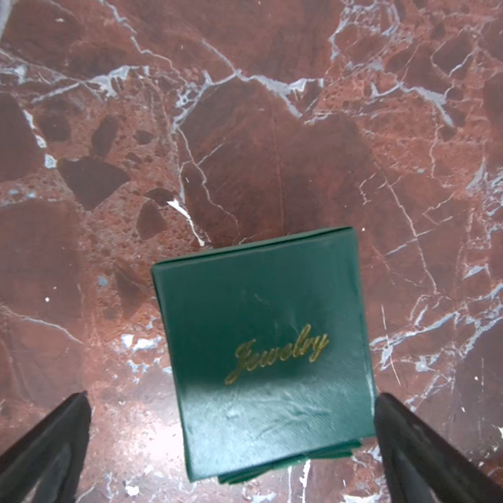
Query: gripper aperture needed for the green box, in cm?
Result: 8.2 cm
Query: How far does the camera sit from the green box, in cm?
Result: 11.5 cm
